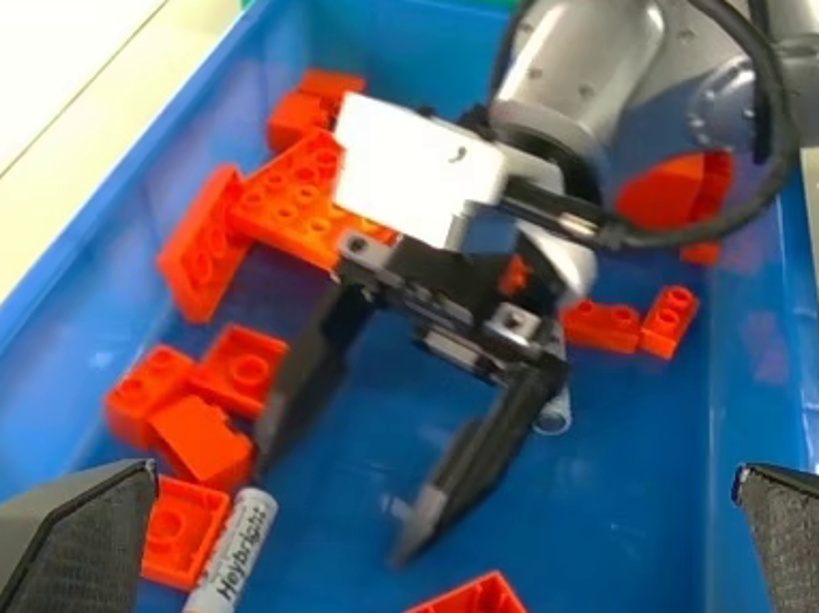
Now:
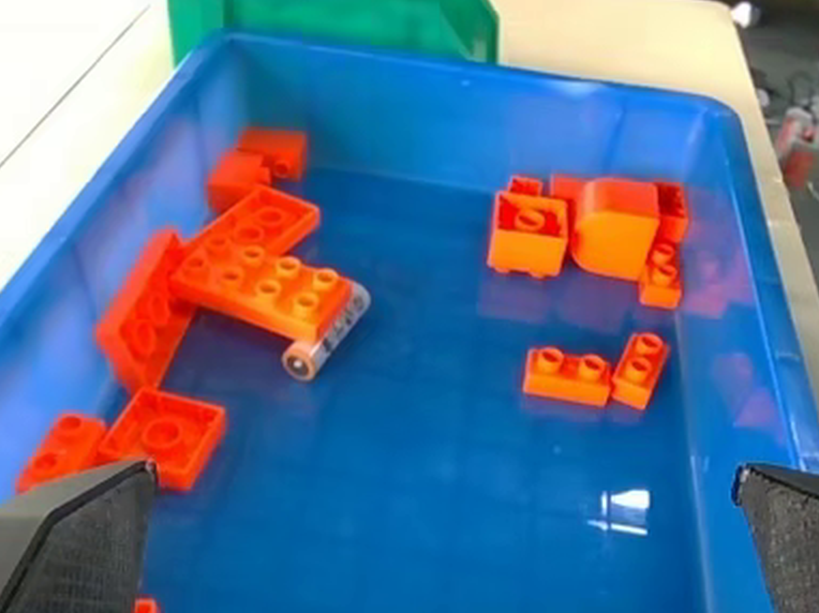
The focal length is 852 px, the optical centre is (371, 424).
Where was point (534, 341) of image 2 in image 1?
hidden
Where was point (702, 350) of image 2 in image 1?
[731, 306]
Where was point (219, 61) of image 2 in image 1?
[285, 3]
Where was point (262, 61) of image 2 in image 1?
[327, 5]
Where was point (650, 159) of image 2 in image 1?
hidden
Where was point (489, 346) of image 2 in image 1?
hidden
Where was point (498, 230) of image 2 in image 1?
hidden
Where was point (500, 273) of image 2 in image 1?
hidden
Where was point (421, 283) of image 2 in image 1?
hidden
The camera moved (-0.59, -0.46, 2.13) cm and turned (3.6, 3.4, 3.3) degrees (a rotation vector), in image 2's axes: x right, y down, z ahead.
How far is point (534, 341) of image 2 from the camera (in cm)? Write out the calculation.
In image 1: hidden, so can't triangulate
Estimated depth ≈ 32.0 cm
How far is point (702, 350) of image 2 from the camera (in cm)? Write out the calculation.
In image 1: (731, 306)
Lens distortion: small
Corrected for the turn = (731, 306) rotated by (-3.6, -3.4, -3.3) degrees = (665, 344)
Disparity in x = 665 - 702 = -37 px
Pixels from centre = 665 - 371 = 294 px
Depth = (focal length * move right - pixels from centre * move ahead) / disparity = (852 * (-0.59) - 294 * 2.13) / (-37) = (-502.68 - 626.22) / (-37) = -1128.9 / (-37) = 30.5 cm
